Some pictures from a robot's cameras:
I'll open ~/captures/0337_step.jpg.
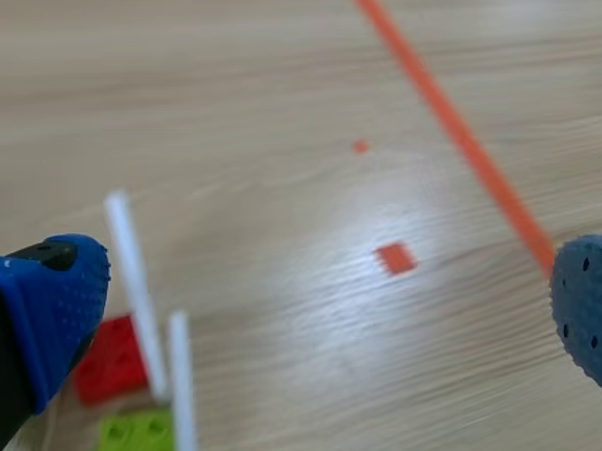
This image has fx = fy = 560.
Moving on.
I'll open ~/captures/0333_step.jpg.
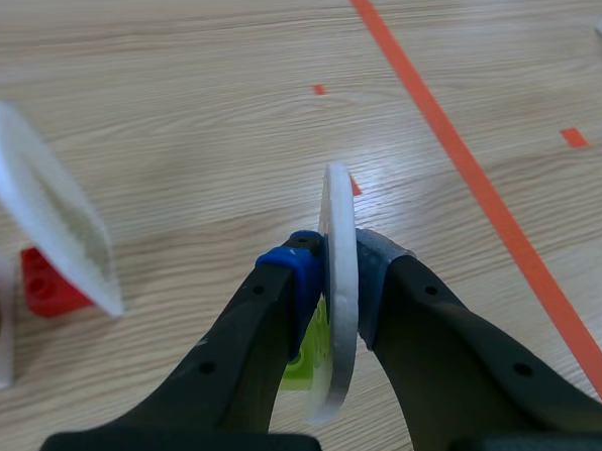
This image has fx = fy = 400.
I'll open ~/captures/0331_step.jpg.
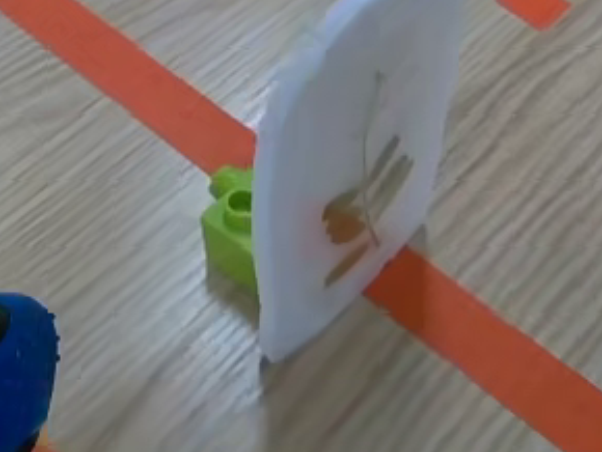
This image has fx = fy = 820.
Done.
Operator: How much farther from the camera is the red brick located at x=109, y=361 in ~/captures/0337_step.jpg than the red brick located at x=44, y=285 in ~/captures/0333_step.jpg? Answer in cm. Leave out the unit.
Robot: 5.6
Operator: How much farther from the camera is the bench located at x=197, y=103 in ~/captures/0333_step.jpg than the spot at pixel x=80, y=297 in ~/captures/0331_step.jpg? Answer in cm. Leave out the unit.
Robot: 7.0
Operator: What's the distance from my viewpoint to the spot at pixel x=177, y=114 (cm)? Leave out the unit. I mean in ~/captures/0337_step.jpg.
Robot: 35.4
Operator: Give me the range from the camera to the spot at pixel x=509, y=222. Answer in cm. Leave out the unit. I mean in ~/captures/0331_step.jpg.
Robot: 21.7
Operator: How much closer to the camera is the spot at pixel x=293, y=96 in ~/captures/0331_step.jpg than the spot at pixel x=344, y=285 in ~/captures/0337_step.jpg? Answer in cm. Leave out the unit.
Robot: 17.3
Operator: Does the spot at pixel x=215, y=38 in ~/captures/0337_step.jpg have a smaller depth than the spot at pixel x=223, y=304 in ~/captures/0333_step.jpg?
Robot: no
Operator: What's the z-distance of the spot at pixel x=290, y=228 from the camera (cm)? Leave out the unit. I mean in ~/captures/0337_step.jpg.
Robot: 31.9
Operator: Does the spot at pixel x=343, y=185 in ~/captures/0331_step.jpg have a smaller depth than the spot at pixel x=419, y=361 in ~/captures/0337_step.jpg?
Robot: yes
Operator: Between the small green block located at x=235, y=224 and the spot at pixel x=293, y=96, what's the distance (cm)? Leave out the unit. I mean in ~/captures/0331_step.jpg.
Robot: 6.8
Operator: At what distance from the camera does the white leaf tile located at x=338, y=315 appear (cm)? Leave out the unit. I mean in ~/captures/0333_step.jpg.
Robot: 11.6
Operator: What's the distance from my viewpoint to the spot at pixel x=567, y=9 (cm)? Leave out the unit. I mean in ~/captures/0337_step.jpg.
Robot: 52.6
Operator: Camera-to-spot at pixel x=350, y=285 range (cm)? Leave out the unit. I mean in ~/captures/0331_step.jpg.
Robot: 19.5
